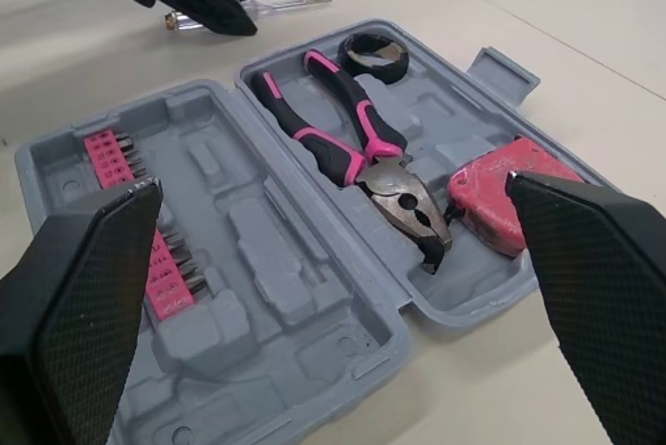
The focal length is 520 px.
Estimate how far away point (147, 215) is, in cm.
9.5
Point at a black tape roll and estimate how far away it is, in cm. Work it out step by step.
Position in the image: (355, 55)
Endpoints: (340, 48), (408, 65)
Apparent size = √((408 − 340)² + (65 − 48)²) = 70 px
Actual size ≈ 4.4 cm
Distance from the camera = focal length × actual size ÷ apparent size = 520 × 4.4 ÷ 70 = 32.7 cm
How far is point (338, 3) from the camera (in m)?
0.41
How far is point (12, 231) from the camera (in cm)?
26.4
